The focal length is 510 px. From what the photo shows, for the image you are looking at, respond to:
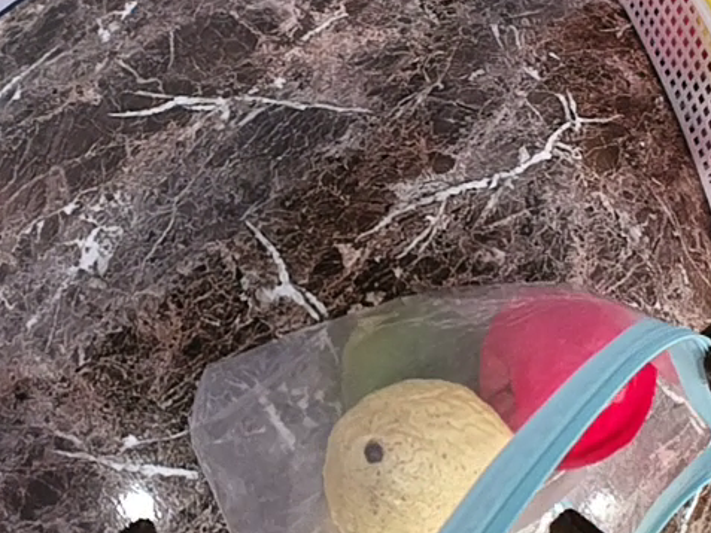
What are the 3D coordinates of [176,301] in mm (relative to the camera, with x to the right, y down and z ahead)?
(-99, 19, 272)

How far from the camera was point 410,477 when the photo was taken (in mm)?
147

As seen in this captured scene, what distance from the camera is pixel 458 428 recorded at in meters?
0.153

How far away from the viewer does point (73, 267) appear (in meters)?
0.271

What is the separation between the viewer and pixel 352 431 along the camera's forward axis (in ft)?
0.542

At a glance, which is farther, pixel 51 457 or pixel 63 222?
pixel 63 222

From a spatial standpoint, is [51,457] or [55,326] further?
[55,326]

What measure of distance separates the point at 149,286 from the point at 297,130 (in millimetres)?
130

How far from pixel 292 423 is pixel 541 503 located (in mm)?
149

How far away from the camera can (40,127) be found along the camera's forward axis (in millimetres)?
292

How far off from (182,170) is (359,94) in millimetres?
123

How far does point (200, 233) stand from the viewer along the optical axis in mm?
284

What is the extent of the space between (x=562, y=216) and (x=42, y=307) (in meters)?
0.327

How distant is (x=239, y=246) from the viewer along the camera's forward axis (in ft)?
0.935

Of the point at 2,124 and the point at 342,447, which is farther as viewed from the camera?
the point at 2,124

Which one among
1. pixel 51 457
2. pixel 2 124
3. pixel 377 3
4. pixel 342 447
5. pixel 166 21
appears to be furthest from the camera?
pixel 377 3

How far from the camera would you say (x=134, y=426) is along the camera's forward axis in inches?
9.87

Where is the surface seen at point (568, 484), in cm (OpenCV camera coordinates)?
(12.4, 12.6, 26.1)

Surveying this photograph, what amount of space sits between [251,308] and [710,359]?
8.90 inches

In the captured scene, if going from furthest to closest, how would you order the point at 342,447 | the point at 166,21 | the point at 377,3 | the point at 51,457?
the point at 377,3 → the point at 166,21 → the point at 51,457 → the point at 342,447

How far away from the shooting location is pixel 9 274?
0.264m

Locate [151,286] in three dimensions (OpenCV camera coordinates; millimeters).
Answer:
(-115, 11, 273)

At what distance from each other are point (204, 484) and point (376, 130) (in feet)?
0.762
